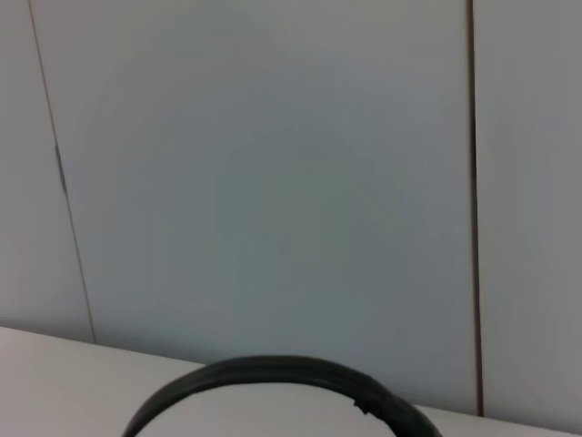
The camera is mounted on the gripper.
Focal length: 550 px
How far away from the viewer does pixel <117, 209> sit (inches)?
20.7 in.
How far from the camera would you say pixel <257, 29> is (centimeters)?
41.5 cm.
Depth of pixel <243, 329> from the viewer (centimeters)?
50.0 cm.
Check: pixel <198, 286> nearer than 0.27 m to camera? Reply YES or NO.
NO.
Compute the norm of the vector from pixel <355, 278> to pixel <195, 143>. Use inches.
6.9 in.
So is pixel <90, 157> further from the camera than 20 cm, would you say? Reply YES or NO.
YES.
